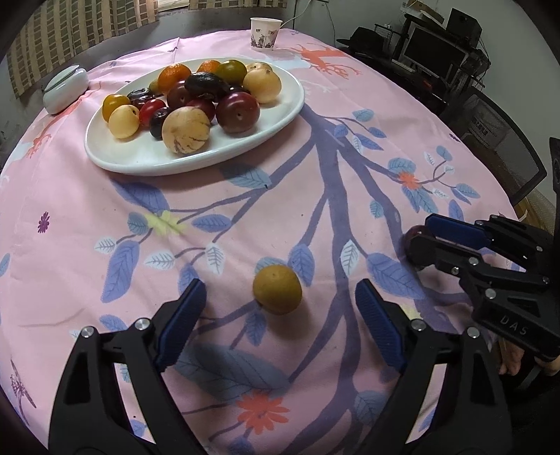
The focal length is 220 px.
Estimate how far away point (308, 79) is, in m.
0.286
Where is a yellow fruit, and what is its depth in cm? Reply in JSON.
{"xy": [277, 289], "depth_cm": 10.7}
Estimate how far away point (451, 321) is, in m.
0.101
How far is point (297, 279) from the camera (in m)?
0.115
